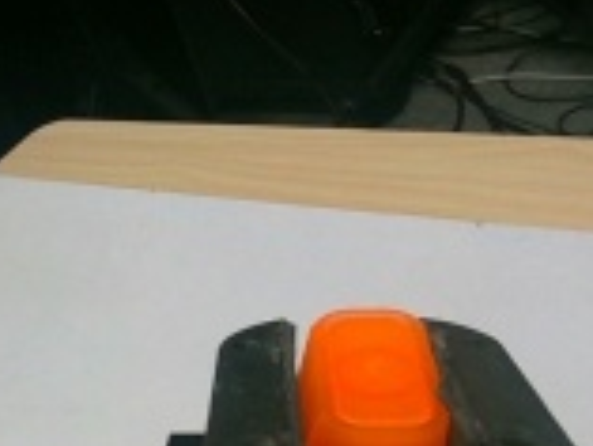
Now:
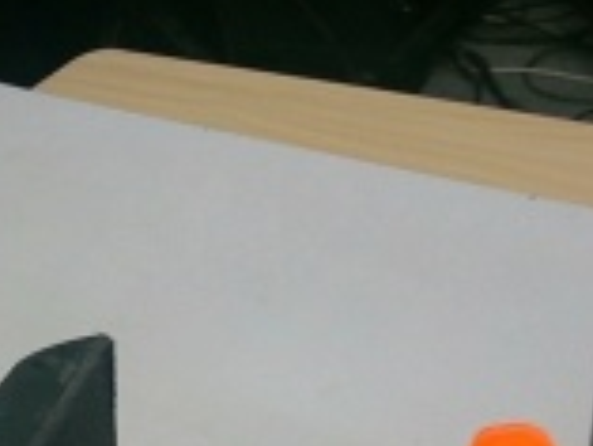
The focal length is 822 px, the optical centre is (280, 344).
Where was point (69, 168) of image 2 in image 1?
[22, 249]
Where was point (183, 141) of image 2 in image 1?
[131, 208]
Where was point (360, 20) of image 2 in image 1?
[333, 50]
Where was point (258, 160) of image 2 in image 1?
[205, 218]
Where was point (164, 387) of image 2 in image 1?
out of view
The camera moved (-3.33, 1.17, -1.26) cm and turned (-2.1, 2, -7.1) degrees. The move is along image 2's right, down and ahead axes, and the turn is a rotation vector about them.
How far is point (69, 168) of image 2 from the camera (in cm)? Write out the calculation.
Same point in image 1: (22, 249)
Lens distortion: small
Without the rotation = (22, 249) rotated by (2.1, -2, 7.1) degrees = (5, 184)
Shift in x = 5 − 69 = -64 px
Pixels from centre = 5 − 280 = -275 px
Depth = (focal length × move right − pixels from centre × move ahead) / shift = (822 × (-3.33) − (-275) × (-1.26)) / (-64) = (-2737.26 − 346.5) / (-64) = -3083.76 / (-64) = 48.2 cm
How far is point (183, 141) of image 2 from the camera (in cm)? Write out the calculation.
Same point in image 1: (131, 208)
Lens distortion: small
Without the rotation = (131, 208) rotated by (2.1, -2, 7.1) degrees = (120, 156)
Shift in x = 120 − 183 = -63 px
Pixels from centre = 120 − 280 = -160 px
Depth = (focal length × move right − pixels from centre × move ahead) / shift = (822 × (-3.33) − (-160) × (-1.26)) / (-63) = (-2737.26 − 201.6) / (-63) = -2938.86 / (-63) = 46.6 cm
